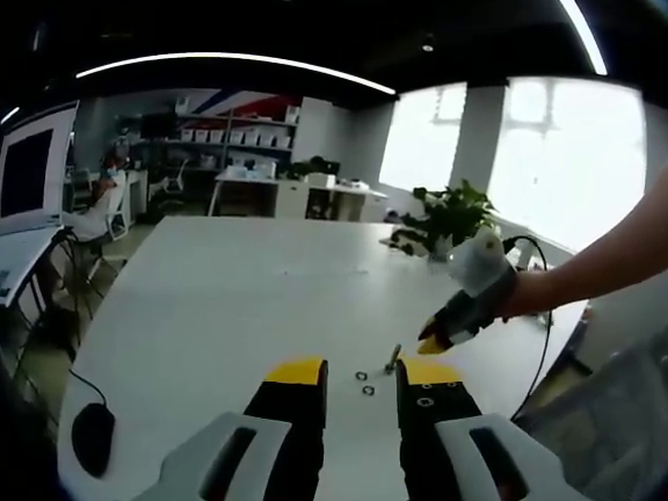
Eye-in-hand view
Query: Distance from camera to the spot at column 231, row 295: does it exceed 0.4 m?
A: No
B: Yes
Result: B: Yes
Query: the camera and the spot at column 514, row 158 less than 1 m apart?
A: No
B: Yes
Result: A: No
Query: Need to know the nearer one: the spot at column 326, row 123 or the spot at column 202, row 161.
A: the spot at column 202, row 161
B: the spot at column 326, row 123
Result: A: the spot at column 202, row 161
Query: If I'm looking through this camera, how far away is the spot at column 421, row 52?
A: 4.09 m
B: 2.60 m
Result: B: 2.60 m
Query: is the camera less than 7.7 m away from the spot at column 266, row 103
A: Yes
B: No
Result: A: Yes
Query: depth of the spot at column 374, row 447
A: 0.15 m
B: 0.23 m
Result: B: 0.23 m
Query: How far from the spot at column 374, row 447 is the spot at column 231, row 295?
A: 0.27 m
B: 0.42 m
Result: B: 0.42 m
